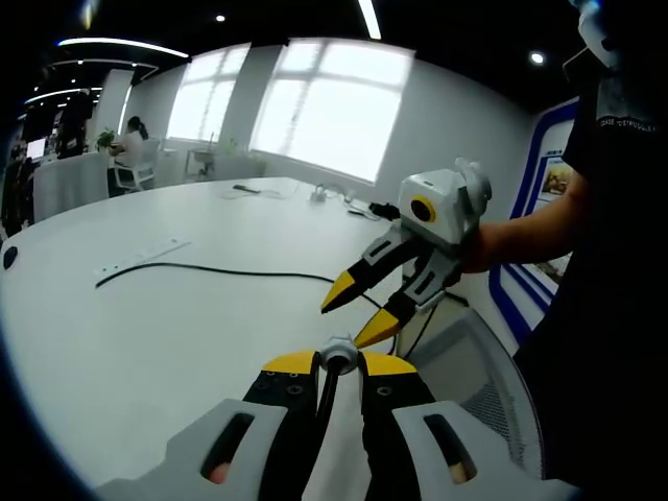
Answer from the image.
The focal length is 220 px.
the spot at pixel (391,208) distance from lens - 169 cm
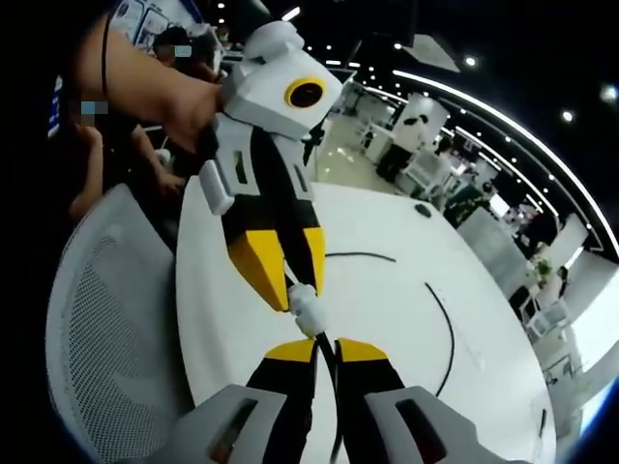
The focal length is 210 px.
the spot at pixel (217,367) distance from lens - 21 cm
